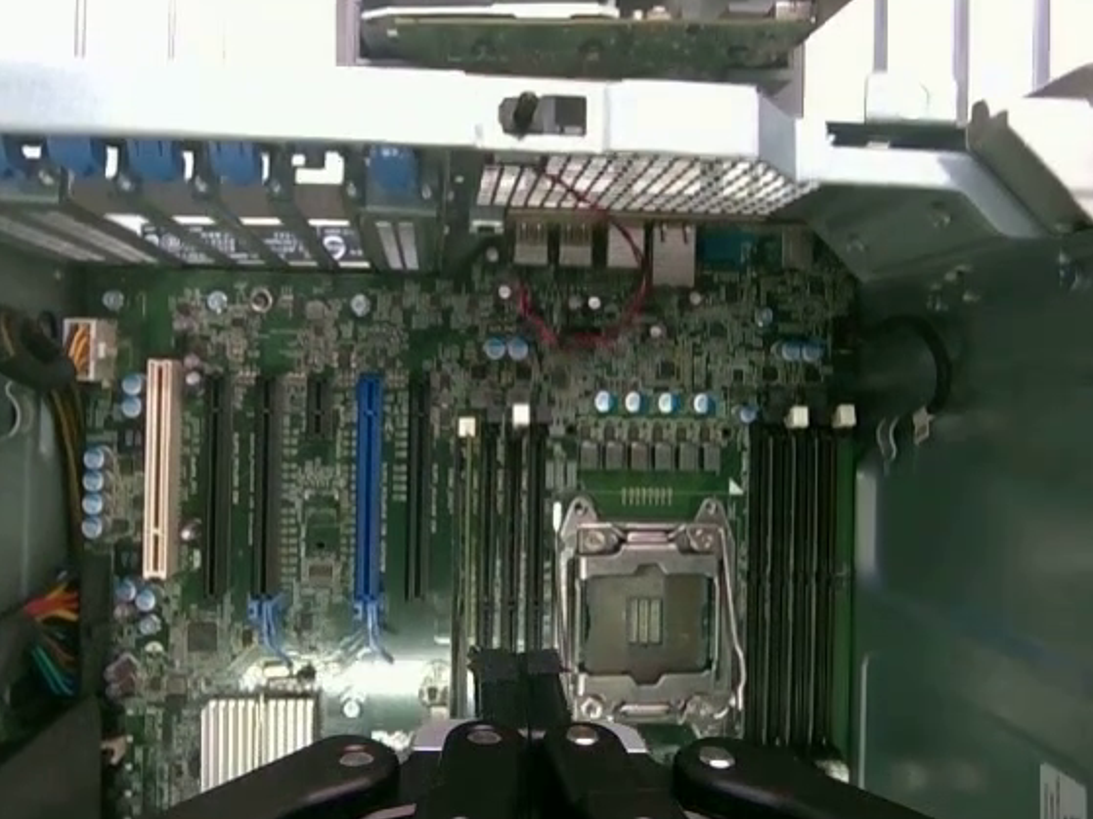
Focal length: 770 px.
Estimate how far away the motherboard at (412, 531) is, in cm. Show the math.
Real span ≈ 31.4 cm
Opposite edges: (87, 548), (837, 510)
Span in the image = sqrt((837 - 87)^2 + (548 - 510)^2) = 751 px
Distance = focal length * real span / span in the image = 770 * 31.4 / 751 = 32.2 cm
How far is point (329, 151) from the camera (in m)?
0.21
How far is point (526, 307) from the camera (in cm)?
32.0
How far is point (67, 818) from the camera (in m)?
0.26
